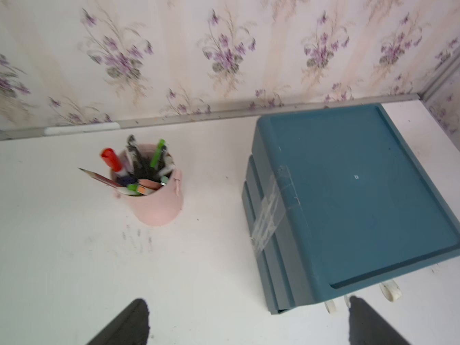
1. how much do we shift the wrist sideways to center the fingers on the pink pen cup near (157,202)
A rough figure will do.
That's 15 cm to the left.
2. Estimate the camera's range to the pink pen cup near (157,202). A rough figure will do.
Estimated at 37 cm.
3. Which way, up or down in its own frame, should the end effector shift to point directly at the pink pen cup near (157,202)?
You'd move down.
